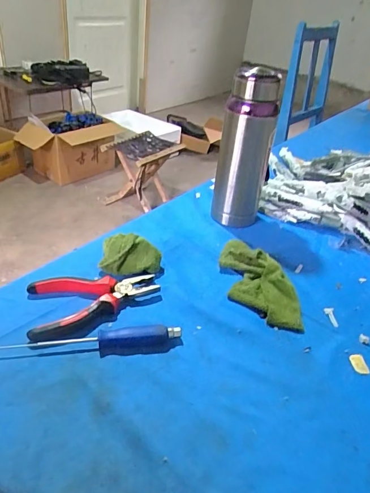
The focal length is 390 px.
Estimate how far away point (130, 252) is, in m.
0.50
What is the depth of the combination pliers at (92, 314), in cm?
46.1
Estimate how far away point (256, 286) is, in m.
0.52
